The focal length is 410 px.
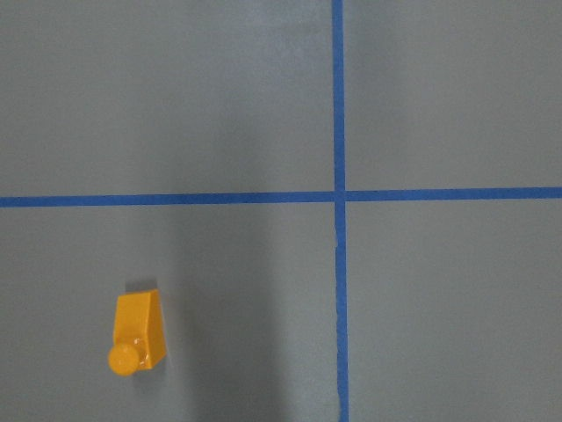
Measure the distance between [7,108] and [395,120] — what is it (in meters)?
0.37

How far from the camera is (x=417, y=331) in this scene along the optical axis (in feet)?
1.21

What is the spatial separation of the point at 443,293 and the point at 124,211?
1.005 feet

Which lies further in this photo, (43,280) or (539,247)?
(43,280)

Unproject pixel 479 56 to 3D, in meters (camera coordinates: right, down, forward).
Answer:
(0.178, -0.138, 0.365)

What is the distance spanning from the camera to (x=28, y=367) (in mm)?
393

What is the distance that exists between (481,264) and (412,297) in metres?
0.07

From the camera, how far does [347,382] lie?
1.221 feet

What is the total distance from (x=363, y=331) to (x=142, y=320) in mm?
198

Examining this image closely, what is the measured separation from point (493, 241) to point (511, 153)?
8.0 centimetres

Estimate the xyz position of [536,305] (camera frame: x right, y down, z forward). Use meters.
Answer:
(0.227, 0.085, 0.361)

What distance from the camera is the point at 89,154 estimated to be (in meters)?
0.39

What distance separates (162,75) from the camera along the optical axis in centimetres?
38.5

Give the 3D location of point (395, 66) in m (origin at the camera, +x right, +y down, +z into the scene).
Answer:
(0.103, -0.131, 0.370)

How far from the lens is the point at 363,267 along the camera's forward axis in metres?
0.37

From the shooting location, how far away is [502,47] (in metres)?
0.36

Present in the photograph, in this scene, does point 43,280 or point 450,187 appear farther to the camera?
point 43,280

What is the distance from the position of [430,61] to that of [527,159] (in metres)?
0.12

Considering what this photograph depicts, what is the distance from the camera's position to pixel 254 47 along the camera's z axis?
0.38m

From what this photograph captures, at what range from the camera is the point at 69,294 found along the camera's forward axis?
1.281ft
